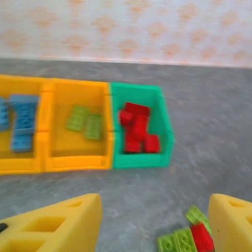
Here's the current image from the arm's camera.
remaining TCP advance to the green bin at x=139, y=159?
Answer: 27.8 cm.
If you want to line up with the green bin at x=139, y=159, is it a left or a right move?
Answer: Left.
